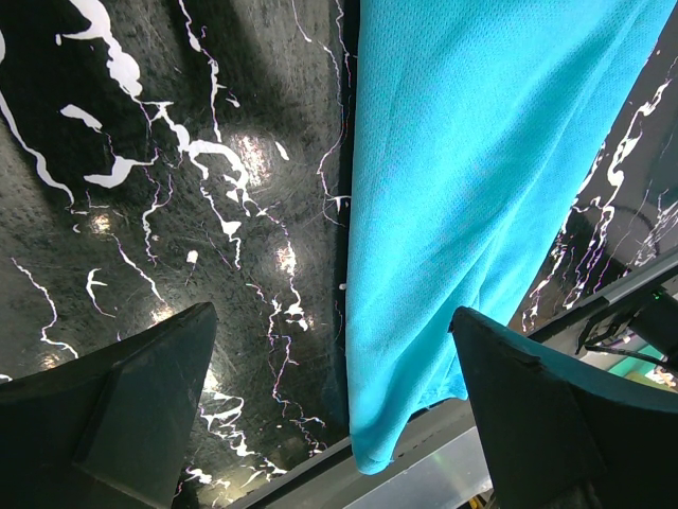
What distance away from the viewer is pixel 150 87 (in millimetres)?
132

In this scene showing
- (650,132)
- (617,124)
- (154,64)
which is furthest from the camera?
(650,132)

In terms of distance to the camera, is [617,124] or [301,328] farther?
[617,124]

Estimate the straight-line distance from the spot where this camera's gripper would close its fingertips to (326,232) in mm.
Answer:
66

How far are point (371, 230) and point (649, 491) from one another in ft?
0.475

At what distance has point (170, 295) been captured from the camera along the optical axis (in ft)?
0.606

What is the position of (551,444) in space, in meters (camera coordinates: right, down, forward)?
(0.043, 0.038, 0.083)

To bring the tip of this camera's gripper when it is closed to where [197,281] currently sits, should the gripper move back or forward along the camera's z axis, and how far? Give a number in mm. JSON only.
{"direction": "forward", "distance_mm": 38}

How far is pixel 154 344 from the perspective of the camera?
0.100 meters

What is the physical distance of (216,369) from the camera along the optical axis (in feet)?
0.755

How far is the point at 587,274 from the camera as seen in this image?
0.403 m

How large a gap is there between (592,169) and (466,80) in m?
0.179

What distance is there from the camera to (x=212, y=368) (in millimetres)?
228

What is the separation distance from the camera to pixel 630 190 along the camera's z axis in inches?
13.29

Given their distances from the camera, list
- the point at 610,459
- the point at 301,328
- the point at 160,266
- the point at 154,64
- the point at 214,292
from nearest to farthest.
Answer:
the point at 610,459 < the point at 154,64 < the point at 160,266 < the point at 214,292 < the point at 301,328

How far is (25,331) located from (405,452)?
39.9 cm

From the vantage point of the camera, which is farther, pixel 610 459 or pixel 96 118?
pixel 96 118

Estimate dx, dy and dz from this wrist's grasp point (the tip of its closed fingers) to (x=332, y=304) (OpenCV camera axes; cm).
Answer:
(-0.3, 0.8, 9.5)

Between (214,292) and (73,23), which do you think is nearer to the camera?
(73,23)

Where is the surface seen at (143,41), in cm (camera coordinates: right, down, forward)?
(-5.9, -6.5, 12.3)

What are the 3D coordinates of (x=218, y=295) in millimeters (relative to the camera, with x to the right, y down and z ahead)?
(-58, 18, 198)

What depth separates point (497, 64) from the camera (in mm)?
165

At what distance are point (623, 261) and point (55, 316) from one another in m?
0.491

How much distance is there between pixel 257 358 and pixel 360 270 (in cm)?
8.5

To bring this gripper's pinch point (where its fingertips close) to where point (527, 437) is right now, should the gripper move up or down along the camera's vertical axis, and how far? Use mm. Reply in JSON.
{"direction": "down", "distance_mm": 21}

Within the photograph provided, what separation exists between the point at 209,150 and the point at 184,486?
0.254m

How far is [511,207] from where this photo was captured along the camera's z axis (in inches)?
8.58
